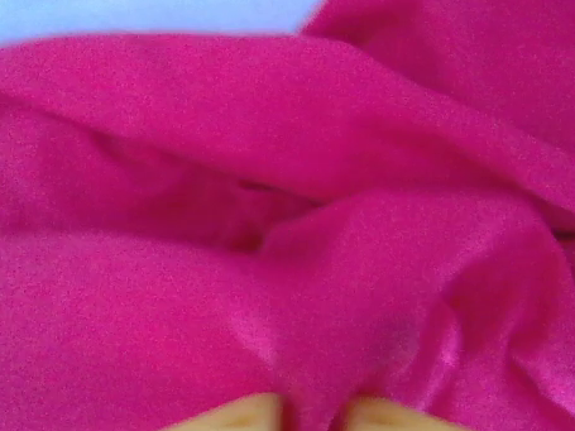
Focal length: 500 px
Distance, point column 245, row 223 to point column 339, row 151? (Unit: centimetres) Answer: roughly 3.7 cm
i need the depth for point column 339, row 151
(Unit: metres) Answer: roughly 0.142 m
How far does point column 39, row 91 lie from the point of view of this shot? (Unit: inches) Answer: roughly 6.5 in
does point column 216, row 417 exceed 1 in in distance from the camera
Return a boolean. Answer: true
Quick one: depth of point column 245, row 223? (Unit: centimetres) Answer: roughly 15.4 cm
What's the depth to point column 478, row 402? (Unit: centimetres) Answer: roughly 12.1 cm
